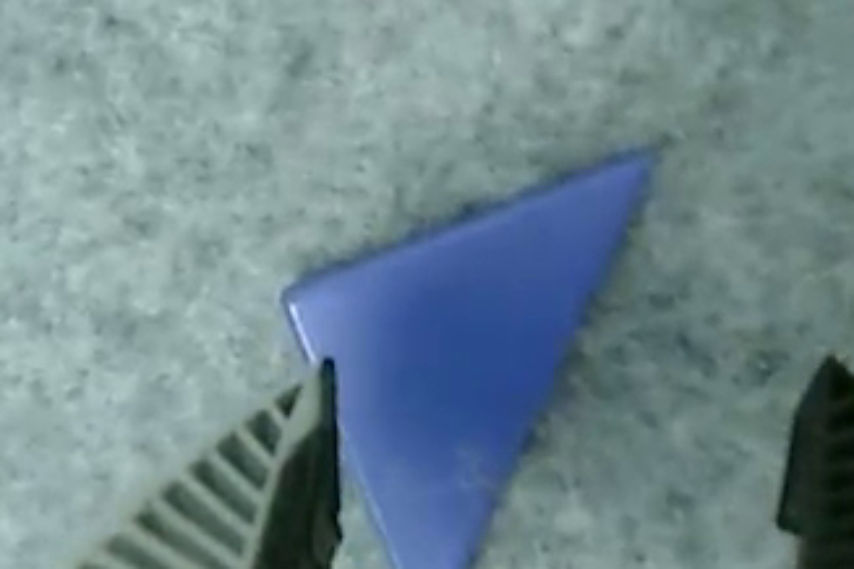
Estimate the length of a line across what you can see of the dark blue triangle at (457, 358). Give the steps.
Physical size ≈ 3.4 cm
Edges: (296, 283), (547, 400)
Size in the image = √((547 - 296)² + (400 - 283)²) = 277 px
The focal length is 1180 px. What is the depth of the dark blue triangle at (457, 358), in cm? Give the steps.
Distance from the camera = focal length · physical size / size in the image = 1180 · 3.4 / 277 = 14.5 cm
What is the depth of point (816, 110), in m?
0.151
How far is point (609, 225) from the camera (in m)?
0.142
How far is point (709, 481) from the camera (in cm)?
15.6
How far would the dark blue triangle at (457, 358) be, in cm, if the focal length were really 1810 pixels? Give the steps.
Distance from the camera = focal length · physical size / size in the image = 1810 · 3.4 / 277 = 22.2 cm
